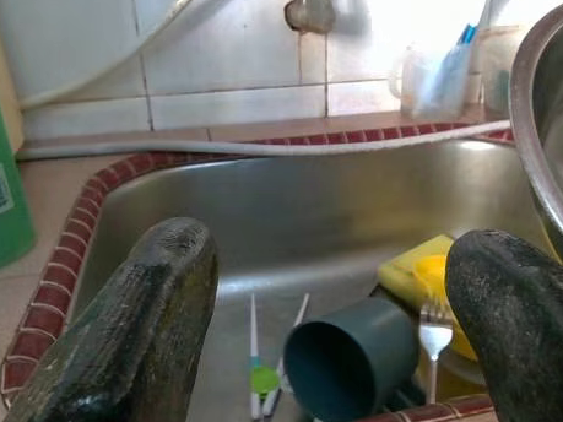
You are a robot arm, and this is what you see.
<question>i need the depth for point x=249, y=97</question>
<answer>~52.6 cm</answer>
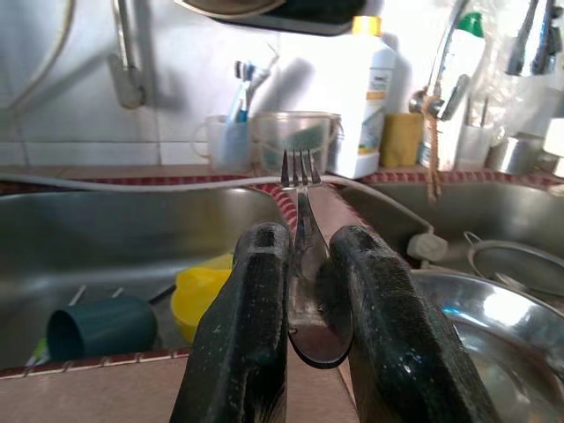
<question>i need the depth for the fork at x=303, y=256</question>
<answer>~10.8 cm</answer>
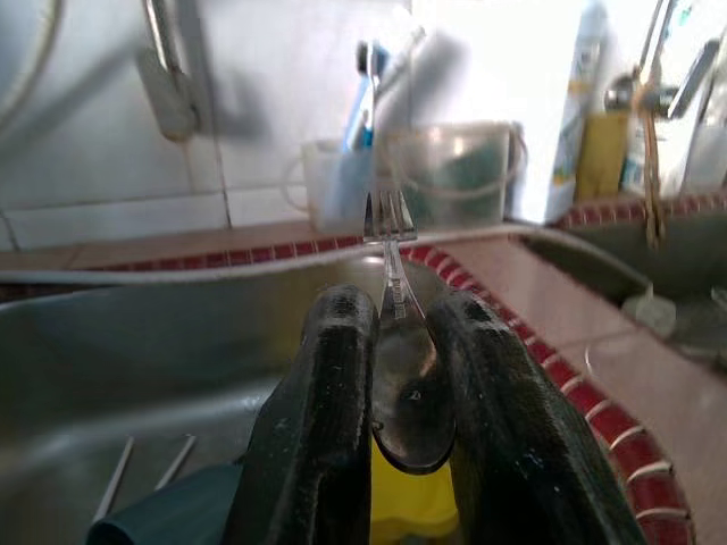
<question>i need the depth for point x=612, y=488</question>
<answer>~5.6 cm</answer>
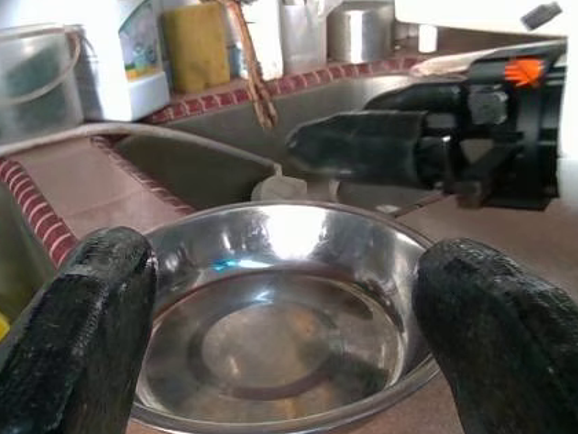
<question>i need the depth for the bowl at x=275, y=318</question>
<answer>~23.7 cm</answer>
